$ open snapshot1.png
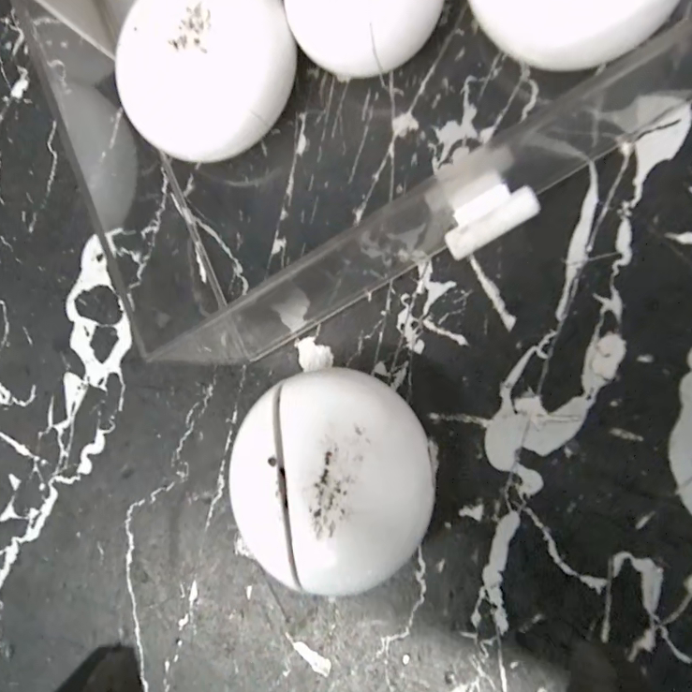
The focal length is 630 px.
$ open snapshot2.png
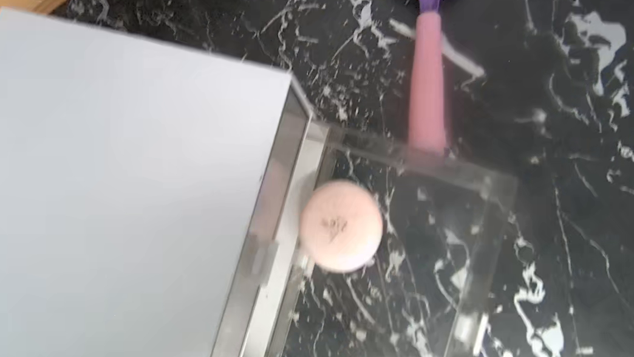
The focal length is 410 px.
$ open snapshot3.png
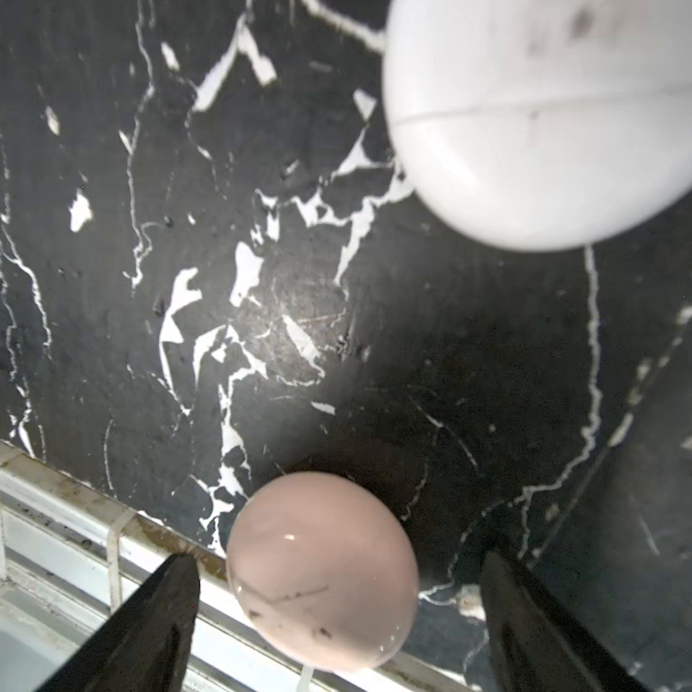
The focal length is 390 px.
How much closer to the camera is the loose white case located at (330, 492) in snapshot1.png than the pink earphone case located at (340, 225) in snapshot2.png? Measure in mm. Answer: 94
